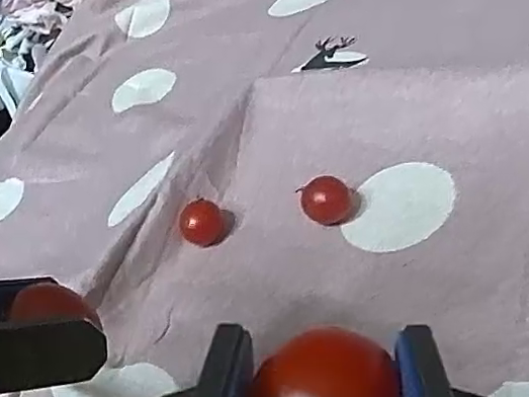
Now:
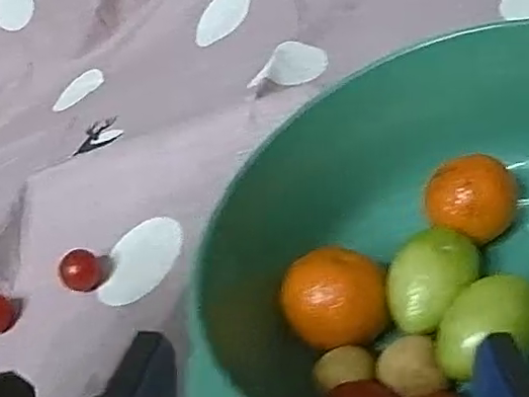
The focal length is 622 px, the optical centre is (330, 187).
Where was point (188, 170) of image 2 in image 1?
[466, 121]
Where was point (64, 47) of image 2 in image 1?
out of view
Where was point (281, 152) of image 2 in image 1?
out of view
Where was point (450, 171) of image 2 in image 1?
out of view
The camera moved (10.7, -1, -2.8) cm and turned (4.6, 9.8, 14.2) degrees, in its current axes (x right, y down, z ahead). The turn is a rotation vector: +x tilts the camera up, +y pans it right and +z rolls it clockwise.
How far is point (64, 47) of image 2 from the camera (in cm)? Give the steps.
Same point in image 1: out of view, so can't triangulate
Depth by eye ≈ 70.0 cm
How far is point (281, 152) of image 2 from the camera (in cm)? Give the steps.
Same point in image 1: out of view, so can't triangulate
Depth by eye ≈ 27.9 cm
